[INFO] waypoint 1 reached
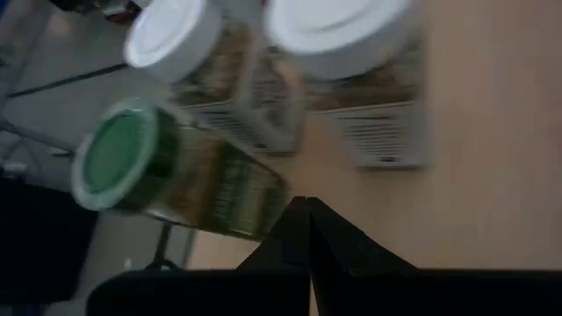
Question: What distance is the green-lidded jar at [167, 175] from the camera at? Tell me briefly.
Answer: The green-lidded jar at [167, 175] sits 3.8 inches from the camera.

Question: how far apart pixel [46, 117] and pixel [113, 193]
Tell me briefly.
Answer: The segment joining pixel [46, 117] and pixel [113, 193] has a length of 139.0 inches.

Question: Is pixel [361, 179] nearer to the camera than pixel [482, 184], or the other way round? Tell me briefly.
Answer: Between pixel [482, 184] and pixel [361, 179], the one that comes first in depth is pixel [482, 184].

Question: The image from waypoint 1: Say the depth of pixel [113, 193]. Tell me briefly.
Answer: Along the camera's viewing axis, pixel [113, 193] is 3.6 inches out.

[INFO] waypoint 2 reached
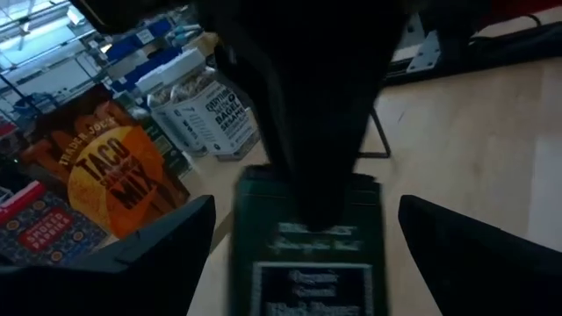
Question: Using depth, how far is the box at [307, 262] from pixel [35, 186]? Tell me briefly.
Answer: The segment joining the box at [307, 262] and pixel [35, 186] has a length of 11.2 inches.

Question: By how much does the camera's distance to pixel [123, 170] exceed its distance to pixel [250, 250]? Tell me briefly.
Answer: From the camera, pixel [123, 170] is more distant than pixel [250, 250] by 5.1 inches.

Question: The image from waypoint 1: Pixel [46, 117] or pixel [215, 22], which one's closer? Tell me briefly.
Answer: Comparing how far pixel [215, 22] and pixel [46, 117] are from the camera, the nearer is pixel [215, 22].

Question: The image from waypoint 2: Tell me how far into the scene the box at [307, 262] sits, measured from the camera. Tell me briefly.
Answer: The box at [307, 262] is at a depth of 4.0 inches.

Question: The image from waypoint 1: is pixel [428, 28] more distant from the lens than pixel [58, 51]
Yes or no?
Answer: No

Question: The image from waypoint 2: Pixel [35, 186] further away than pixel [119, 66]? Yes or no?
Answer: No

